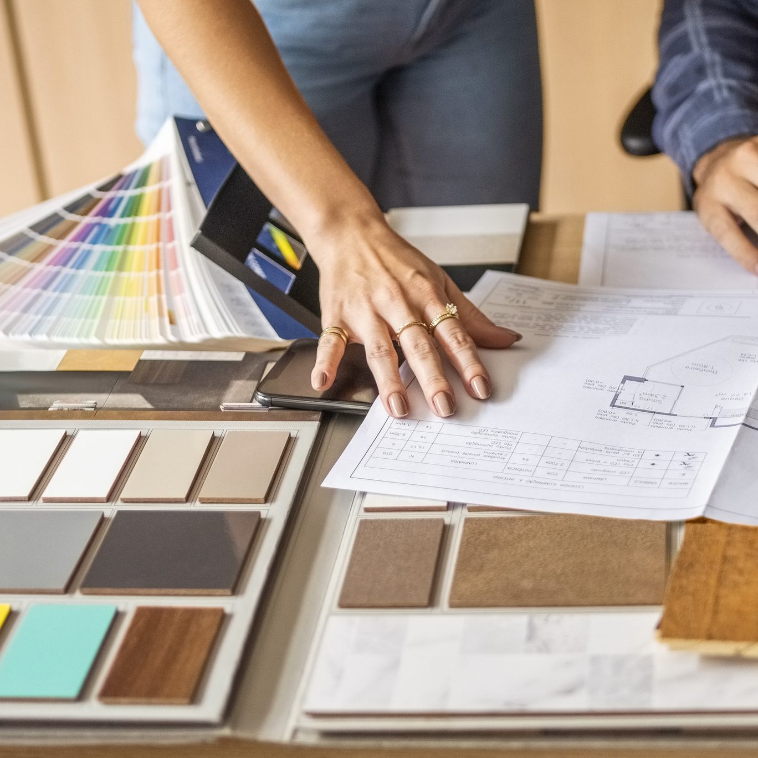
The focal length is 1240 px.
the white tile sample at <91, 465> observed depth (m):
0.763
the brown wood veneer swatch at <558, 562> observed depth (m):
0.665
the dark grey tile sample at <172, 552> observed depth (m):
0.690
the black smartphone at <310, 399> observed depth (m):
0.811
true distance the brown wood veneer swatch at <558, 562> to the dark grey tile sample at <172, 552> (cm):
21.3
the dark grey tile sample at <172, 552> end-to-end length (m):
0.091
